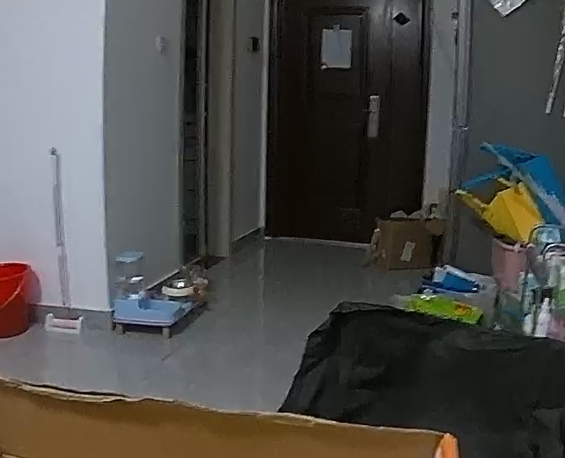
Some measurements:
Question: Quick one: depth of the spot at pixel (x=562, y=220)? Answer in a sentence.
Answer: In camera coordinates, the spot at pixel (x=562, y=220) has a depth of 1.99 m.

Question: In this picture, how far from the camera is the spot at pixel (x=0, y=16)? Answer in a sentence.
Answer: The estimated depth of the spot at pixel (x=0, y=16) from the camera is 2.63 m.

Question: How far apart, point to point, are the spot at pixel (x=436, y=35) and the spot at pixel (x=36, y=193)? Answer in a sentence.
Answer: The spot at pixel (x=436, y=35) and the spot at pixel (x=36, y=193) sit about 2.97 m from each other.

